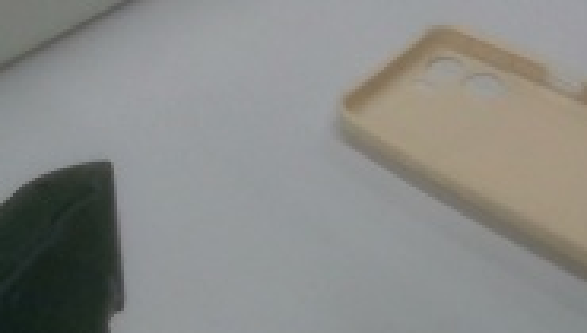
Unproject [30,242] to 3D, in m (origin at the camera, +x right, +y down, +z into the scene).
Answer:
(-0.028, 0.008, 0.075)

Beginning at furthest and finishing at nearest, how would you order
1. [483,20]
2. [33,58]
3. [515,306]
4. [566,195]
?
[33,58]
[483,20]
[566,195]
[515,306]

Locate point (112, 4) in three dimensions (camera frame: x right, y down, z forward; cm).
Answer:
(-10.4, -9.4, 39.9)

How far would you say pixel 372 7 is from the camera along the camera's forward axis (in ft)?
1.209

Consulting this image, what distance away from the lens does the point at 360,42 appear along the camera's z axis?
13.72 inches

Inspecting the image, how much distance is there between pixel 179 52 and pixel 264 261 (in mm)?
151

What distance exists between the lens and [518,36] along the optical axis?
0.333 m

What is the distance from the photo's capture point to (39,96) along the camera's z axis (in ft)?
1.168

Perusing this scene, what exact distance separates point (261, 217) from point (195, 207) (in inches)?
1.16

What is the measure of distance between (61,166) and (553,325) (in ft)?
0.713

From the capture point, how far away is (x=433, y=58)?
1.079ft

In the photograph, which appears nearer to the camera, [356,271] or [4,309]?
[4,309]

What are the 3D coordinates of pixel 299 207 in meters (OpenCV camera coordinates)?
(0.003, 0.016, 0.276)

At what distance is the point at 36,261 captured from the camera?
73 mm

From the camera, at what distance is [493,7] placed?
352 mm

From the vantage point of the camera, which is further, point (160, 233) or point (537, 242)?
point (160, 233)

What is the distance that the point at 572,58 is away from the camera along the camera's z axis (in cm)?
31.4

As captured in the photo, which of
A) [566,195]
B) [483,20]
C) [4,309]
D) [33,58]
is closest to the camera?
[4,309]

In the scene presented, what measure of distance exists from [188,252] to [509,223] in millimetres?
122

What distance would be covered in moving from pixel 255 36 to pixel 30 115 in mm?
120

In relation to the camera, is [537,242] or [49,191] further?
[537,242]

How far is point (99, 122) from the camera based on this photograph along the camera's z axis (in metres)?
0.334

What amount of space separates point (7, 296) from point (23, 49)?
0.342 metres
